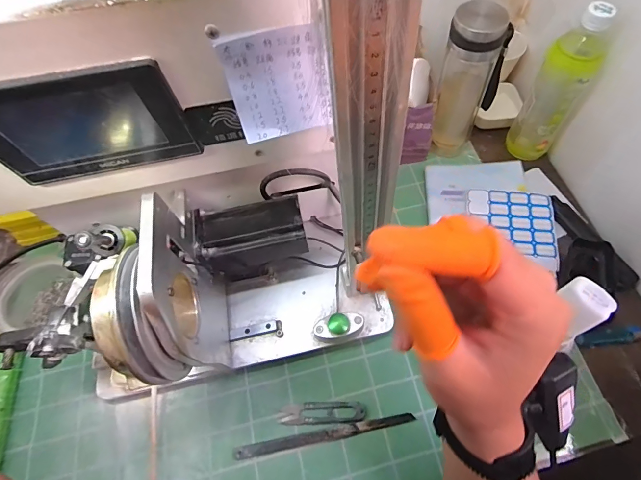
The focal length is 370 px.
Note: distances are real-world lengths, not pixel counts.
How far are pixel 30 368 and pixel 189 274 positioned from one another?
0.28m

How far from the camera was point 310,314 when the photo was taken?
17.76 inches

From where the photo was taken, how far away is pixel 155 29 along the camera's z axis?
0.746 feet

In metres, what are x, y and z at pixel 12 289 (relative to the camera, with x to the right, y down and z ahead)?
(-0.374, 0.061, 0.488)

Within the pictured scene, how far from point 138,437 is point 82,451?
2.43 inches

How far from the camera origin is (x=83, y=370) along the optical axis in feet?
1.54

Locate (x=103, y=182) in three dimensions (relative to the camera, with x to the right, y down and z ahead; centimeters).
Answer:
(-18.2, -4.8, 33.1)

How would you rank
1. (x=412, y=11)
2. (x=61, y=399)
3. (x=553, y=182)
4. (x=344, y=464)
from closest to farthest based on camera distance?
(x=412, y=11)
(x=344, y=464)
(x=61, y=399)
(x=553, y=182)

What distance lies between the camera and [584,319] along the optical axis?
25.2cm

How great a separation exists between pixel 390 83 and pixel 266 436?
15.29 inches

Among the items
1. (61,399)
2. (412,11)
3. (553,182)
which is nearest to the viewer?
(412,11)

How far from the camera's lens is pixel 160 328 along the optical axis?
0.30 metres

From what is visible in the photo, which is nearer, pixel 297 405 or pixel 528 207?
pixel 297 405

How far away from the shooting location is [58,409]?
45.4 cm

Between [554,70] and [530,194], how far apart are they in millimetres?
160

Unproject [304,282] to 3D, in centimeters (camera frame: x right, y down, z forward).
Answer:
(-1.9, 5.5, 47.5)

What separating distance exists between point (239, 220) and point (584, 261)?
1.400ft

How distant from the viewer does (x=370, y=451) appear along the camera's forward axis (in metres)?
0.40

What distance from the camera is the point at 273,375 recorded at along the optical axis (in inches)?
17.43

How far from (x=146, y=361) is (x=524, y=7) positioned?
2.225ft

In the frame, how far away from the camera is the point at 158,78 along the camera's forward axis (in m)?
0.25

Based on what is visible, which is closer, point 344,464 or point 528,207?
point 344,464
